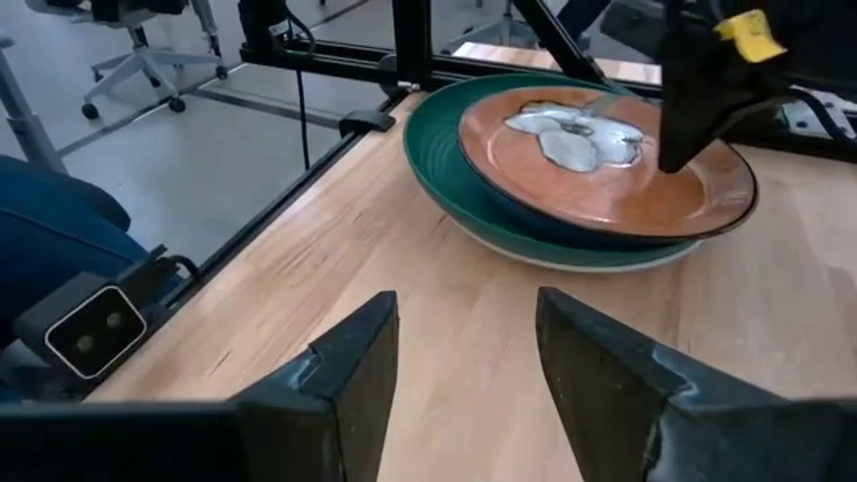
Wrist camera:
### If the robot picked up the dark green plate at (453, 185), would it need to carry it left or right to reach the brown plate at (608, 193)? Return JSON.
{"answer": "right"}

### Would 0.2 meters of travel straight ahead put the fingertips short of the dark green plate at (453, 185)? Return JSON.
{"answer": true}

